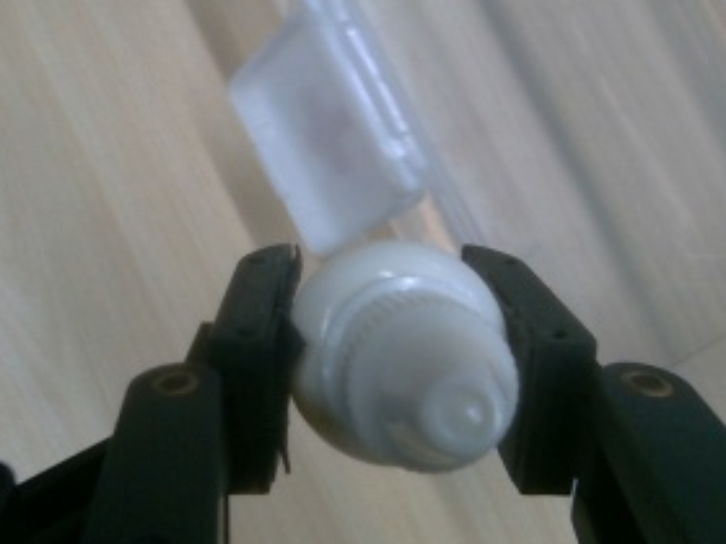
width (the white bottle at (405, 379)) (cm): 2.9
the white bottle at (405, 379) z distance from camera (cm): 7.0
